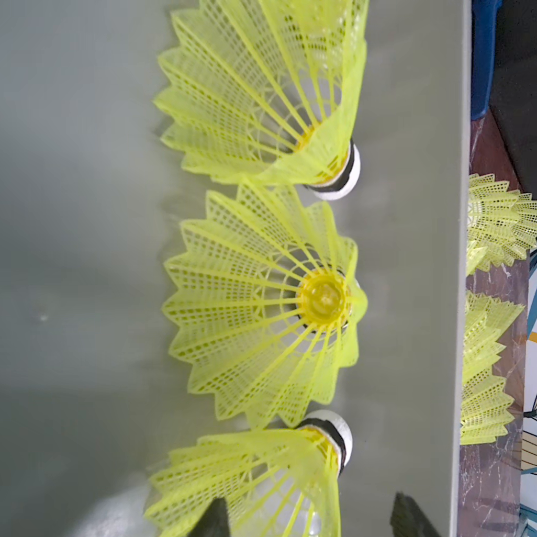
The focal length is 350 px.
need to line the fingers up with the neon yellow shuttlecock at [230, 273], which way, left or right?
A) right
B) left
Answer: B
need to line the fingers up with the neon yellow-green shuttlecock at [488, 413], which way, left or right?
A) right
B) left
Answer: A
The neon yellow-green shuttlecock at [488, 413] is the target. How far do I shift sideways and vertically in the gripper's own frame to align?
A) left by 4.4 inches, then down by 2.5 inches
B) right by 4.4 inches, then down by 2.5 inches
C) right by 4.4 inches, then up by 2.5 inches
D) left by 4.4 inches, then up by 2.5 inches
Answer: B
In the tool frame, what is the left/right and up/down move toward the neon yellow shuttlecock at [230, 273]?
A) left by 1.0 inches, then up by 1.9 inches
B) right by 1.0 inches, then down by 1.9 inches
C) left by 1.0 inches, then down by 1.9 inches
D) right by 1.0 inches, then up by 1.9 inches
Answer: A
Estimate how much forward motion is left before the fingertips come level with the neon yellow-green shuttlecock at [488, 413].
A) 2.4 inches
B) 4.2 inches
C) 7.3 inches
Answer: B
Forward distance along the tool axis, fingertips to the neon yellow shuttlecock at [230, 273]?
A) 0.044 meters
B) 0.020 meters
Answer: A
